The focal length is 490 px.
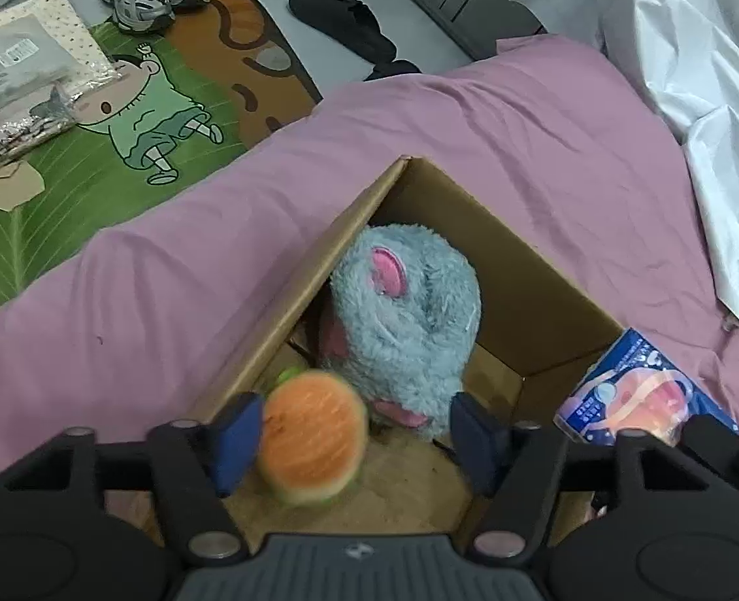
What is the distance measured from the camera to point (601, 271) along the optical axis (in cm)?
34.0

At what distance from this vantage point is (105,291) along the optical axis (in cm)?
21.5

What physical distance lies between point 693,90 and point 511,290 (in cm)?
54.3

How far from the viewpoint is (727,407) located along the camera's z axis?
14.50 inches

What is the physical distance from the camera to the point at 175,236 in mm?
238

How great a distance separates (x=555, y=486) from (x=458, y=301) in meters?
0.143

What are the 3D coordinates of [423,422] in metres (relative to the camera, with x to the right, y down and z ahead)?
(0.024, 0.053, 0.208)

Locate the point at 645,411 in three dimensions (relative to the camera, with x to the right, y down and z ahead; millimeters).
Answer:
(103, 42, 157)

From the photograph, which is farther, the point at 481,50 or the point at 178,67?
the point at 481,50

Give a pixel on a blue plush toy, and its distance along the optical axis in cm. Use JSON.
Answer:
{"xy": [409, 308], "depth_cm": 21.1}

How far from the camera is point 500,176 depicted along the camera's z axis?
347 millimetres

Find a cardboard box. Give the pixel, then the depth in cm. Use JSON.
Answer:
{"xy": [500, 236], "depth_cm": 21.8}

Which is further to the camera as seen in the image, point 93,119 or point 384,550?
point 93,119

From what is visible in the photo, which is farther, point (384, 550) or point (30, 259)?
point (30, 259)

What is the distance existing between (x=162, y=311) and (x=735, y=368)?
0.521 metres

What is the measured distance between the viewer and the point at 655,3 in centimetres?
44.7

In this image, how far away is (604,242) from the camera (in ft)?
1.229

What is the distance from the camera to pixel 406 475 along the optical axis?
9.67 inches

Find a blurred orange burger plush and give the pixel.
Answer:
(312, 446)

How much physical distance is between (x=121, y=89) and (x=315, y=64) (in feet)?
1.313
